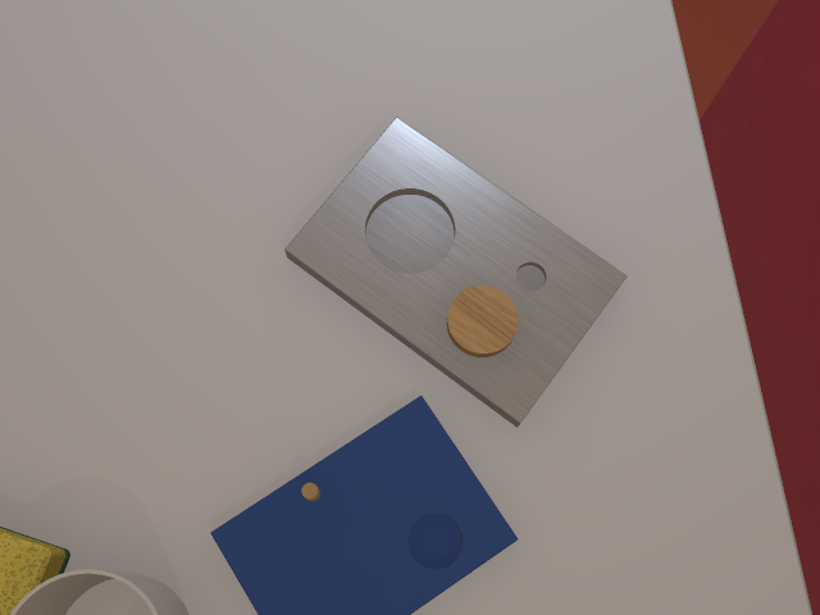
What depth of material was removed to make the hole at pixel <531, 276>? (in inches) 0.2 inches.
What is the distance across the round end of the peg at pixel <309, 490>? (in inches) 0.3 inches.
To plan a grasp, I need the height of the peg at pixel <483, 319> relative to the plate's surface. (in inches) 0.3 inches.
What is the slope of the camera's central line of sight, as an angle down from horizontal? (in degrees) 74°.
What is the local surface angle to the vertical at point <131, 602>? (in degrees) 90°.
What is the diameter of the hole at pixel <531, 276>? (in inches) 0.6 inches.
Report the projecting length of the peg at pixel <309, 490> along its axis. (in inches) 0.5 inches.
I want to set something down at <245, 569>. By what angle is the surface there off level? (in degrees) 0°.
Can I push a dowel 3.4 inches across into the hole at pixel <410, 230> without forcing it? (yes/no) No.
